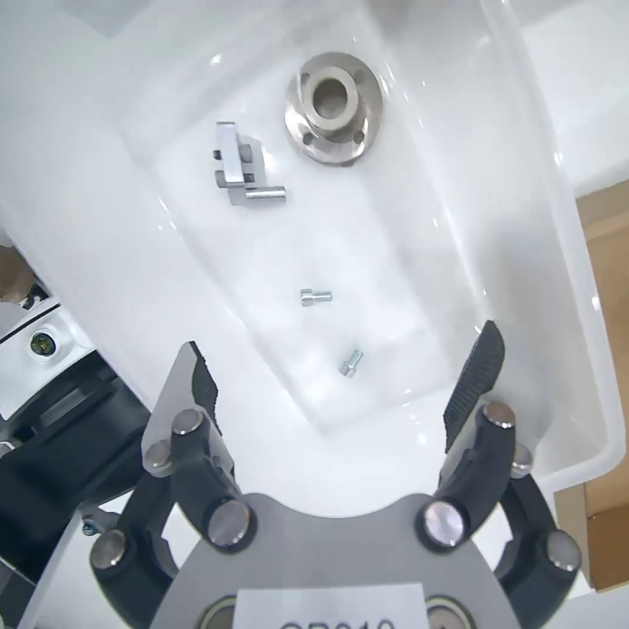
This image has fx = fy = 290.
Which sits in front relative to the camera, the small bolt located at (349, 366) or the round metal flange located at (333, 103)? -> round metal flange
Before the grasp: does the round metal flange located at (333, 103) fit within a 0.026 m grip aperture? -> No.
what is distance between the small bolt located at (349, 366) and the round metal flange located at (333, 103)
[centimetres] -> 17.6
